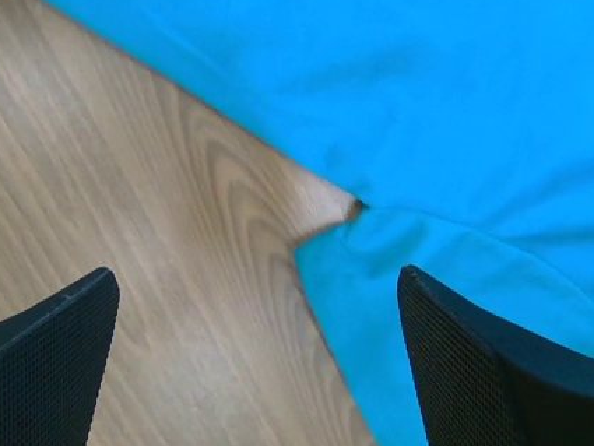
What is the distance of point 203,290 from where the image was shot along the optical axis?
26.3 centimetres

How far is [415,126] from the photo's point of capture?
258 mm

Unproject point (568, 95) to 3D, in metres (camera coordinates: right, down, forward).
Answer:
(0.129, -0.061, 0.262)

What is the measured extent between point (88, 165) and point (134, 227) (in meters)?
0.04

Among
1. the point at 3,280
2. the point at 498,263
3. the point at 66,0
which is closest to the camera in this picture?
the point at 66,0

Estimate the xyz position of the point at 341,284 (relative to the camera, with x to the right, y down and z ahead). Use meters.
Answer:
(0.021, 0.029, 0.267)

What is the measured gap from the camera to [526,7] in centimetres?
25.2

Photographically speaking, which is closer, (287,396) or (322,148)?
(322,148)

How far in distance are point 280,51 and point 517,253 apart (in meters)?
0.15

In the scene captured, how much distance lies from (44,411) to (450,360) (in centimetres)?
7.8

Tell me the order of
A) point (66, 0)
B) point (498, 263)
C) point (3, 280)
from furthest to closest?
point (498, 263) > point (3, 280) > point (66, 0)

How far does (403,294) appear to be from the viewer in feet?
0.49

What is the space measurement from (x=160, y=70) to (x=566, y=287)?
0.736 feet

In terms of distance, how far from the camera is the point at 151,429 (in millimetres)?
273

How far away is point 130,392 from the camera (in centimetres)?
26.9

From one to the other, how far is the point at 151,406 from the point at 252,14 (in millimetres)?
193

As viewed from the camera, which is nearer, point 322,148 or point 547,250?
point 322,148

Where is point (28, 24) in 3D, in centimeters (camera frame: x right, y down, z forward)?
(-11.9, -8.8, 23.5)

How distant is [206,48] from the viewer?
0.24 meters

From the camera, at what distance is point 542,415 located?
0.229ft

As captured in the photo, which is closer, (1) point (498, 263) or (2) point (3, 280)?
(2) point (3, 280)

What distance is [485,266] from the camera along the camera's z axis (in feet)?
0.90

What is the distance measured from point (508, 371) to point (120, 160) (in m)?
0.21
